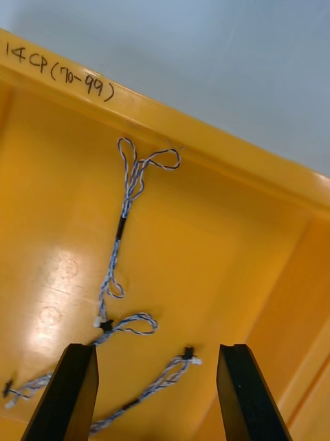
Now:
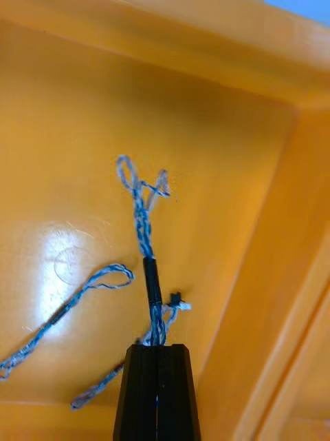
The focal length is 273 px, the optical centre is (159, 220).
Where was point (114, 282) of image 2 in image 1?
[140, 328]
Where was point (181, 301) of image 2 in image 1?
[194, 356]
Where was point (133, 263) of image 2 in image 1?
[159, 314]
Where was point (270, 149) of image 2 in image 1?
[287, 241]
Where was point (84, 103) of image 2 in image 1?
[146, 185]
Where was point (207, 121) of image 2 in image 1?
[240, 212]
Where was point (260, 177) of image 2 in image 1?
[276, 261]
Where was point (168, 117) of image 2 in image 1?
[209, 205]
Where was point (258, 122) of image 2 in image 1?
[280, 218]
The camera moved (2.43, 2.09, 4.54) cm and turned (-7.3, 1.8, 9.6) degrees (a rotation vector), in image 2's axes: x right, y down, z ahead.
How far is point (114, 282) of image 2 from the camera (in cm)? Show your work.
Match in image 1: (140, 328)
Lens distortion: small
Corrected for the turn = (140, 328) rotated by (7.3, -1.8, -9.6) degrees = (147, 292)
Parallax in x = 147 - 114 = 33 px
Pixels from centre = 147 - 159 = -12 px
Depth = (focal length × move right - pixels from centre × move ahead) / parallax = (273 × 2.43 - (-12) × 4.54) / 33 = (663.39 - (-54.48)) / 33 = 717.87 / 33 = 21.8 cm
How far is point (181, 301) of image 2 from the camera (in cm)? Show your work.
Match in image 1: (194, 356)
Lens distortion: small
Corrected for the turn = (194, 356) rotated by (7.3, -1.8, -9.6) degrees = (202, 308)
Parallax in x = 202 - 181 = 21 px
Pixels from centre = 202 - 159 = 43 px
Depth = (focal length × move right - pixels from centre × move ahead) / parallax = (273 × 2.43 - 43 × 4.54) / 21 = (663.39 - 195.22) / 21 = 468.17 / 21 = 22.3 cm
